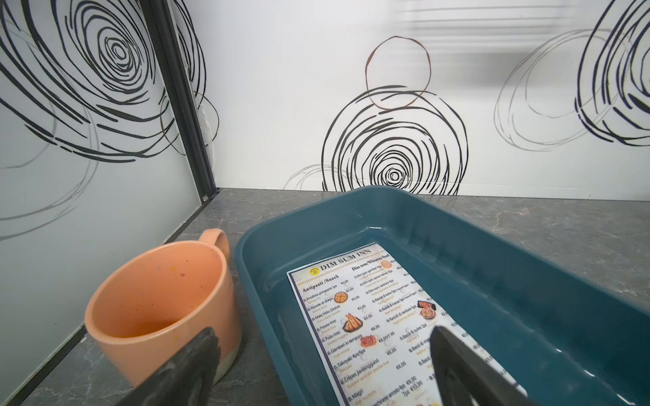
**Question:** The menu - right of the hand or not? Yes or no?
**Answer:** Yes.

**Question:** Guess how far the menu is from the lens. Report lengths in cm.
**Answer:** The menu appears at a camera distance of 24.5 centimeters.

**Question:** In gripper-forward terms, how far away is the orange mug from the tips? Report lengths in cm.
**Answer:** The forward distance from the fingertips along the tool axis to the orange mug is 9.2 centimeters.

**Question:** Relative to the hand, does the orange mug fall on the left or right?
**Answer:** To grasp the orange mug, the jaws have to slide left.

